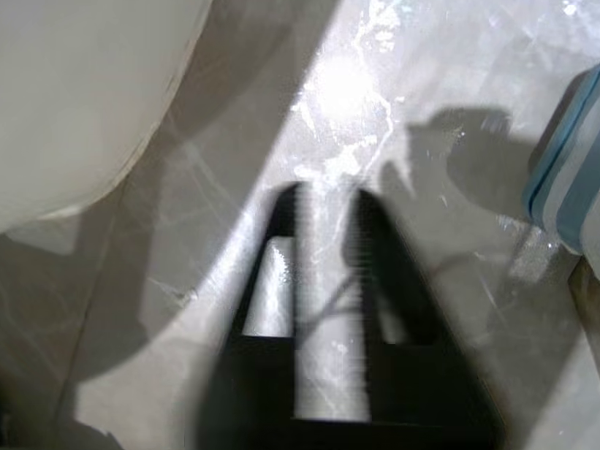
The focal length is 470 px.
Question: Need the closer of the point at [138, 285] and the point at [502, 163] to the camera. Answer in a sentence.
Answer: Depth-wise, of the point at [138, 285] and the point at [502, 163], the nearer is the point at [502, 163].

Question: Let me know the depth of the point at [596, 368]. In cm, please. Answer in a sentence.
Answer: In this image, the depth of the point at [596, 368] is roughly 35.7 cm.

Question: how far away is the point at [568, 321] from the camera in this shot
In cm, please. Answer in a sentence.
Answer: The point at [568, 321] sits 35.5 cm from the camera.

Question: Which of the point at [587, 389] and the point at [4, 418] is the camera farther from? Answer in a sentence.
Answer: Of the pair the point at [587, 389] and the point at [4, 418], the one farther out is the point at [4, 418].

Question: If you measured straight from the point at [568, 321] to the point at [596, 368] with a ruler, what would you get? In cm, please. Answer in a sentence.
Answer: The distance of the point at [568, 321] from the point at [596, 368] is about 4.2 cm.

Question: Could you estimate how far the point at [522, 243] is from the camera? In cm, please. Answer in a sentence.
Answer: The point at [522, 243] lies at roughly 34.9 cm from the camera.

